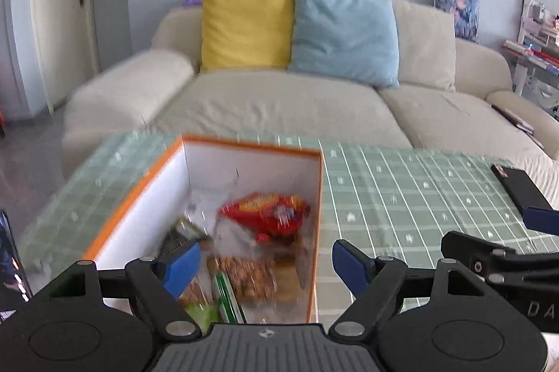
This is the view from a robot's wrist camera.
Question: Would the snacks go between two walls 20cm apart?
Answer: yes

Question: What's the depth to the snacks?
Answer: ~35.4cm

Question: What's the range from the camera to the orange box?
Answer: ~32.0cm

